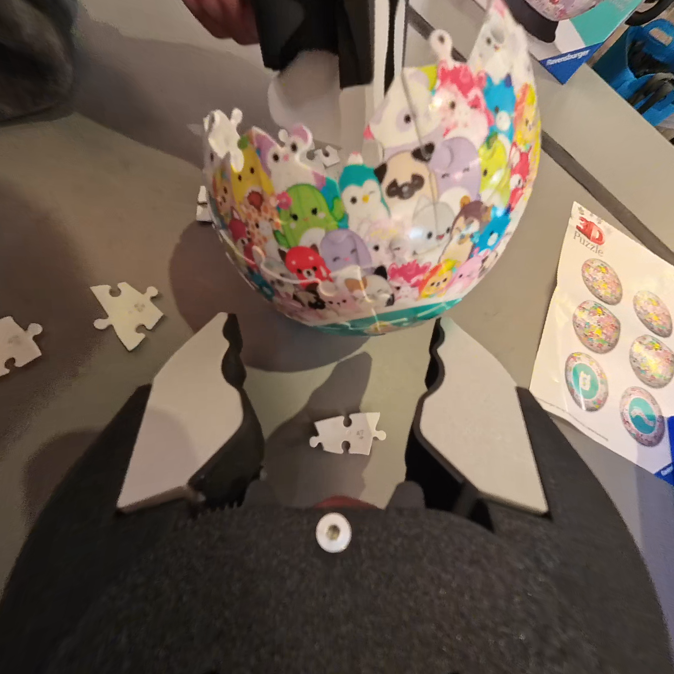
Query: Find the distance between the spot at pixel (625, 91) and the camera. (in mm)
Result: Its depth is about 1222 mm.
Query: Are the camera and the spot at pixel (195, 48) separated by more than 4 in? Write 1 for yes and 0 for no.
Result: 1
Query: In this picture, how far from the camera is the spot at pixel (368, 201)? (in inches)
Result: That's 2.8 in.
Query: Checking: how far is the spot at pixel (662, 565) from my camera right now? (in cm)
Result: It's about 19.6 cm away.
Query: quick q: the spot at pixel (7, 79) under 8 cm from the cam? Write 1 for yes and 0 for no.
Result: 0
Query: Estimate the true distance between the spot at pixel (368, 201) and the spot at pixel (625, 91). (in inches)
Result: It's about 77.8 in.
